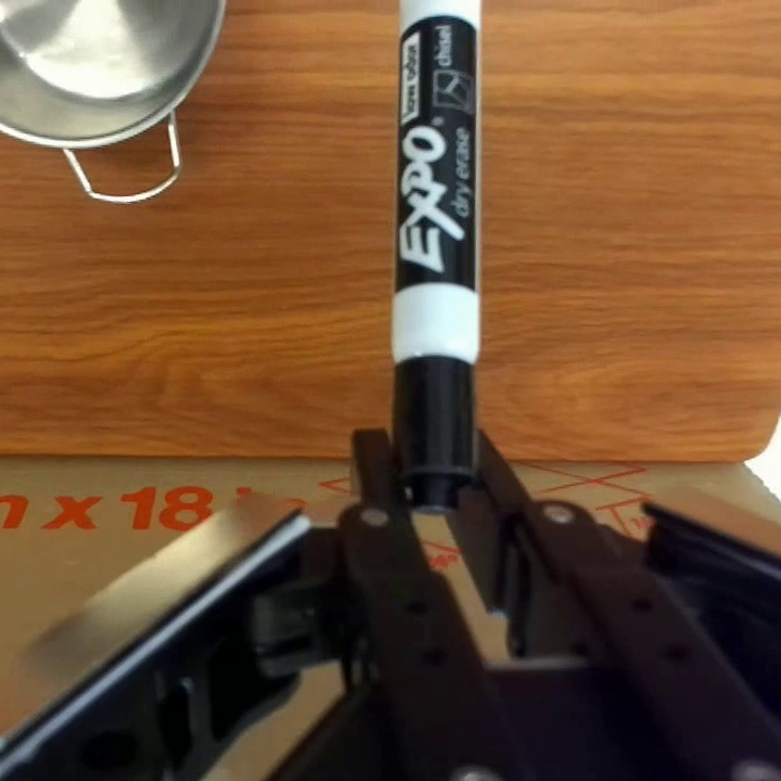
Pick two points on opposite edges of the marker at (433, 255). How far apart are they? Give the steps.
True span ≈ 1.7 cm
Edges: (396, 255), (478, 255)
Span in pixels = 478 - 396 = 82 px
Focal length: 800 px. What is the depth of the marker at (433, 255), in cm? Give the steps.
Distance from the camera = focal length * true span / span in pixels = 800 * 1.7 / 82 = 16.6 cm
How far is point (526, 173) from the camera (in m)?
0.314
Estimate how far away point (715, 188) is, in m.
0.318
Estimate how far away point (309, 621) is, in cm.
12.0
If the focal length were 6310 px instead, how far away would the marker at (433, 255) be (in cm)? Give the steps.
Distance from the camera = focal length * true span / span in pixels = 6310 * 1.7 / 82 = 130.8 cm
